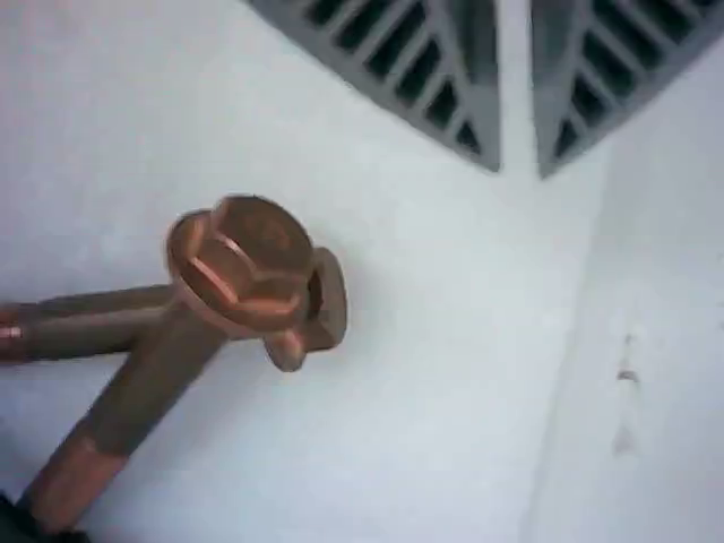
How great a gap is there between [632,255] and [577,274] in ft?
0.070

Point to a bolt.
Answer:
(250, 273)

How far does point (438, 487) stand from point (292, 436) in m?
0.047

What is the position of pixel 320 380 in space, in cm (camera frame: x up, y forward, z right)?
(-3.7, 16.3, -0.9)

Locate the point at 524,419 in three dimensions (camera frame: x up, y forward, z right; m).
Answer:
(-0.048, 0.162, 0.055)

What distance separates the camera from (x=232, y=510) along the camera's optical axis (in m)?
0.152

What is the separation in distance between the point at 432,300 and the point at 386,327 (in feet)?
0.060

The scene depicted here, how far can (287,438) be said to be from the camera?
0.158 meters

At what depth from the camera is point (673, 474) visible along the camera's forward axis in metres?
0.159

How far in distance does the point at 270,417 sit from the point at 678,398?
0.427 ft

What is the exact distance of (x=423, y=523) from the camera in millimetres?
153

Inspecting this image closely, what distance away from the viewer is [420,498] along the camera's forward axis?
0.508ft

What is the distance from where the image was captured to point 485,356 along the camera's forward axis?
0.548ft

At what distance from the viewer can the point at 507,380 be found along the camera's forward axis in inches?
6.50

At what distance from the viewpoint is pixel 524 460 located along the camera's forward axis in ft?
0.521
